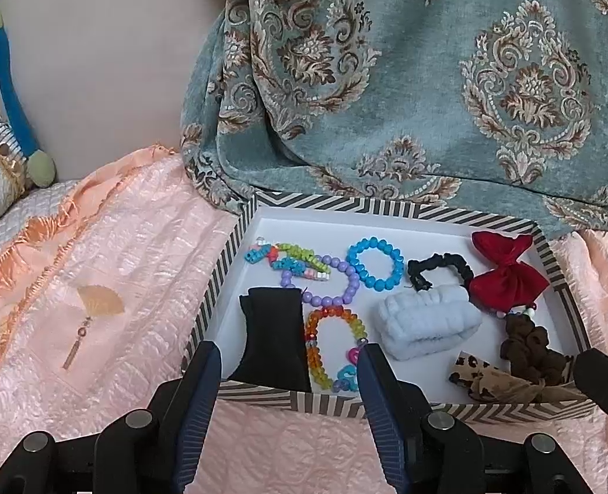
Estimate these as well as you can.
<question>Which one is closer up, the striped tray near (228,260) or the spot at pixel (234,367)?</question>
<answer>spot at pixel (234,367)</answer>
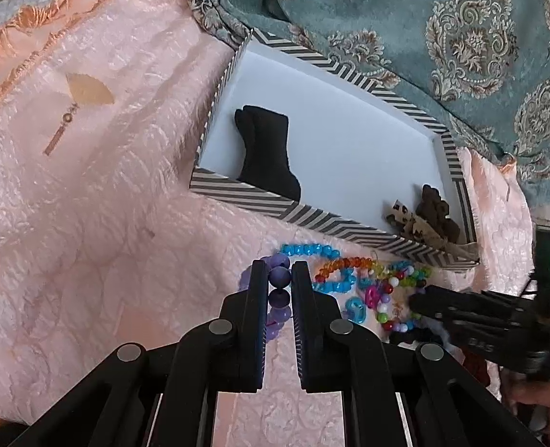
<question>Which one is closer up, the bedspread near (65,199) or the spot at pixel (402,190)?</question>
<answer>bedspread near (65,199)</answer>
